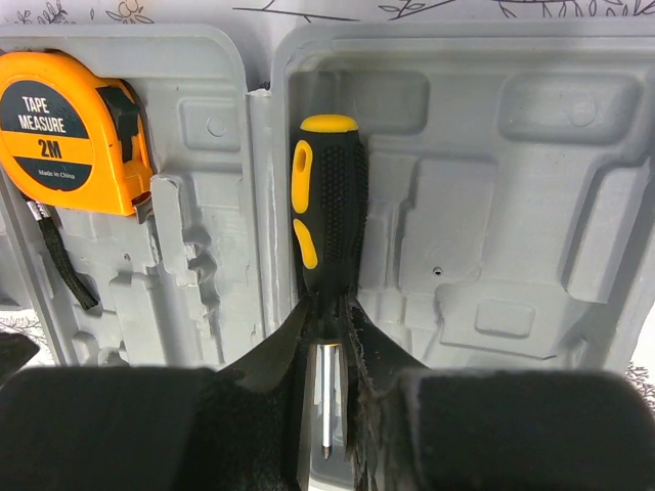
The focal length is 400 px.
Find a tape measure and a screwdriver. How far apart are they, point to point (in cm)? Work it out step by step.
Tape measure: at (98, 158), depth ≈ 13.7 cm
Screwdriver: at (329, 166), depth ≈ 12.2 cm
Difference in the image plane ≈ 8.0 cm
Depth difference = 13.7 - 12.2 = 1.5 cm
Straight-line distance = √(difference in the image plane² + depth difference²) = √(8.0² + 1.5²) = 8.1 cm
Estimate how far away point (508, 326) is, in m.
0.144
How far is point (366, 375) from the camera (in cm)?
7.2
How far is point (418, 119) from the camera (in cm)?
13.0
